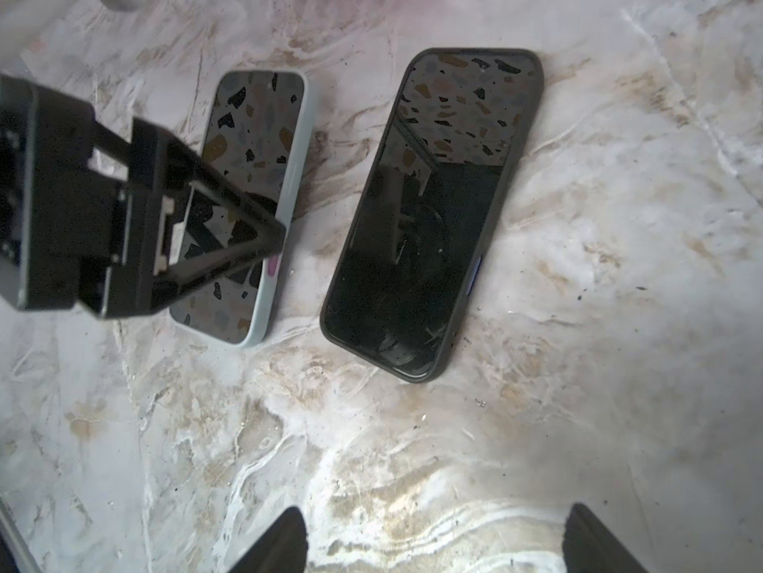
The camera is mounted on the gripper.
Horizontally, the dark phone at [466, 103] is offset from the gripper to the right.
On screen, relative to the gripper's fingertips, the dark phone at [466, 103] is higher.
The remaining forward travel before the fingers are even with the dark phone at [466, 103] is 13.3 centimetres.
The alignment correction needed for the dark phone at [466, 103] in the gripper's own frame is 1.7 centimetres to the right and 9.6 centimetres up.
